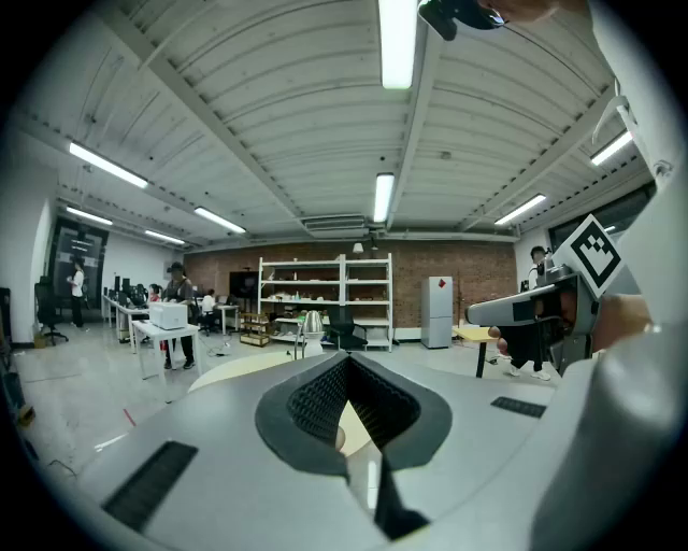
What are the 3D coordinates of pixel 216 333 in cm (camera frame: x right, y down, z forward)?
(-332.7, 151.7, 340.3)

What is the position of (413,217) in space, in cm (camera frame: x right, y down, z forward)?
(153.0, -128.0, 342.1)

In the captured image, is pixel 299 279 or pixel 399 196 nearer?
pixel 399 196

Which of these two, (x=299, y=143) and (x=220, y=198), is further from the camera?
(x=220, y=198)

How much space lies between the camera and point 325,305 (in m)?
3.671

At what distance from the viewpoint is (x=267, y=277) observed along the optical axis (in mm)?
3915

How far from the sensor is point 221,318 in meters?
3.653

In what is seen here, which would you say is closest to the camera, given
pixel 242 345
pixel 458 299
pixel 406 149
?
pixel 406 149

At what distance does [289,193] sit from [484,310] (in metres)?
2.970

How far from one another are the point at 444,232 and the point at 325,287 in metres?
3.097

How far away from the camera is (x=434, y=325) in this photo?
2.971 m

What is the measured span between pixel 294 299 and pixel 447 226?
417.3 centimetres

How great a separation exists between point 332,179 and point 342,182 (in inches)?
6.41

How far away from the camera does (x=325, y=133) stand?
4.612 ft

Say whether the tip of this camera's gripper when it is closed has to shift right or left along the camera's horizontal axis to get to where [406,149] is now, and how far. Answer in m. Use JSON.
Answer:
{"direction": "right", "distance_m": 0.627}

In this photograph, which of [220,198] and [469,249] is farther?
[469,249]

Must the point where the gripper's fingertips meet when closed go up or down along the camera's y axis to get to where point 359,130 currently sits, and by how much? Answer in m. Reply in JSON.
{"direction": "up", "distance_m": 1.559}

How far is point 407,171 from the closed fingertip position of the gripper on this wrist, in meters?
2.205

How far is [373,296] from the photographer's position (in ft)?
11.910

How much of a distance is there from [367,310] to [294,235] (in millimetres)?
2725

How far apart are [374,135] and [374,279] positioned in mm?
2823

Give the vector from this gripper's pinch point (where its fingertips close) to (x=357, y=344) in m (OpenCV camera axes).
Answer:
(0.167, 1.014, 2.222)

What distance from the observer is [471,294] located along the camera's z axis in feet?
11.256

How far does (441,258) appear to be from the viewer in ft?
11.942

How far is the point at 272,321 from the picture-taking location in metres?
3.324

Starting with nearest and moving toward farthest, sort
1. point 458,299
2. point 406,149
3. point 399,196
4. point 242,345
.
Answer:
point 406,149 < point 399,196 < point 242,345 < point 458,299

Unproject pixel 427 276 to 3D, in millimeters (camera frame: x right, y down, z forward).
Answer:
(1940, 42, 3631)
